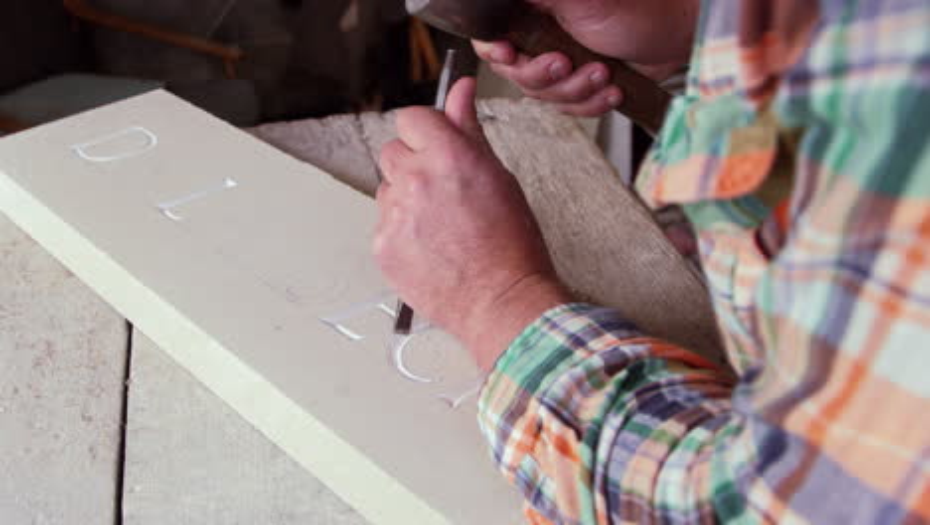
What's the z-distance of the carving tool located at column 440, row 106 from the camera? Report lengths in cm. 88.9 cm
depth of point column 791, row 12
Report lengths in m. 0.590 m
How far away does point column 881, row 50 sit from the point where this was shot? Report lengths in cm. 56.3 cm
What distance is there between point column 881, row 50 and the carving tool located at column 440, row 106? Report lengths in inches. 14.6 in
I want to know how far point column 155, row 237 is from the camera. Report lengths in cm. 98.6 cm
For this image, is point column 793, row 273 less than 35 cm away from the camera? no
